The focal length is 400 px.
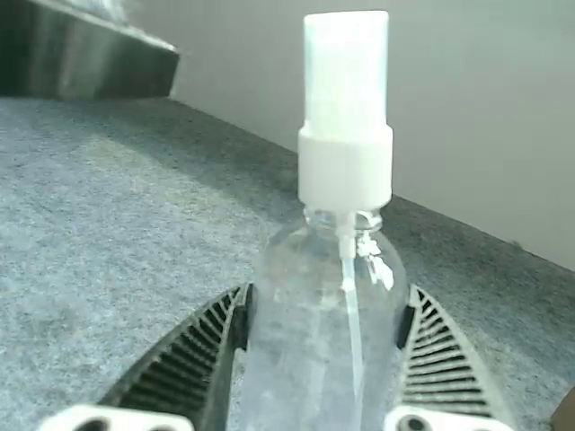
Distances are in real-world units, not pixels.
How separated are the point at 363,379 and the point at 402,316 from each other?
20mm

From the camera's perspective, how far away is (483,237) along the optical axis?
44.8 cm

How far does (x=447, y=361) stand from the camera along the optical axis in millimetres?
93

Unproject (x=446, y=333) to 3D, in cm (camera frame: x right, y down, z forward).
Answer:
(3.7, 2.9, 10.1)

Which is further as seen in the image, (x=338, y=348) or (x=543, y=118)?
(x=543, y=118)

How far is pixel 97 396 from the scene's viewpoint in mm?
222

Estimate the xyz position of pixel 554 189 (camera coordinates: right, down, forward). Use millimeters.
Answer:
(258, -27, 408)

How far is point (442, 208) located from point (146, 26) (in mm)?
511

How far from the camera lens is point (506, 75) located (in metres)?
0.395

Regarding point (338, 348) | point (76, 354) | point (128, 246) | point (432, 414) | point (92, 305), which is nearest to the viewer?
point (432, 414)

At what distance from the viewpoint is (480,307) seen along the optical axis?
346mm

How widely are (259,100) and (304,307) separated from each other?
0.492 metres

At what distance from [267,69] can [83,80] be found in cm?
46.6

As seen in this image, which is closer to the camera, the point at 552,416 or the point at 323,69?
the point at 323,69

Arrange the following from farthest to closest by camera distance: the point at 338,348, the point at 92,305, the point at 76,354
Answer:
1. the point at 92,305
2. the point at 76,354
3. the point at 338,348

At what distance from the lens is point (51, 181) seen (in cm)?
38.9

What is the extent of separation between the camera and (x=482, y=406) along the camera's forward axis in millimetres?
80

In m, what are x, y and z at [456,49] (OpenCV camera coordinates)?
(0.160, -0.167, 0.410)

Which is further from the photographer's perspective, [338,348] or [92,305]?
[92,305]

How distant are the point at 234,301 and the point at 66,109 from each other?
534 millimetres

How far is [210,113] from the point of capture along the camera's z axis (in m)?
0.616

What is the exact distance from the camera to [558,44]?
365 mm
